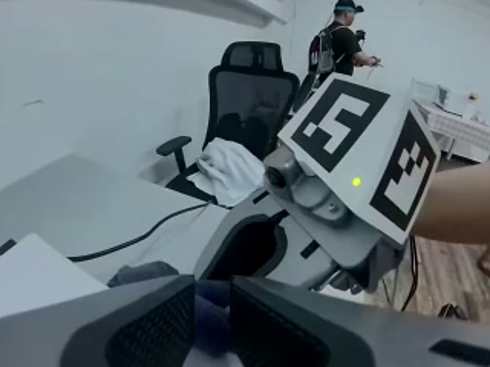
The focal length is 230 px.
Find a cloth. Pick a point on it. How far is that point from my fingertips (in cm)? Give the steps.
Where the fingertips would meet: at (229, 275), depth: about 11.0 cm
Cloth: at (231, 172), depth: about 116.0 cm
Forward = object depth - fingertip depth = 116.0 - 11.0 = 105.0 cm
Right of the fingertips: about 8.7 cm
Down from the fingertips: about -3.8 cm
Distance = sqrt(forward^2 + right^2 + down^2) = sqrt(105.0^2 + 8.7^2 + (-3.8)^2) = 105.4 cm
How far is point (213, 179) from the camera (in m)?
1.175
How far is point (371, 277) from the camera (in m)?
0.123
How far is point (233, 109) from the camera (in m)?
1.266
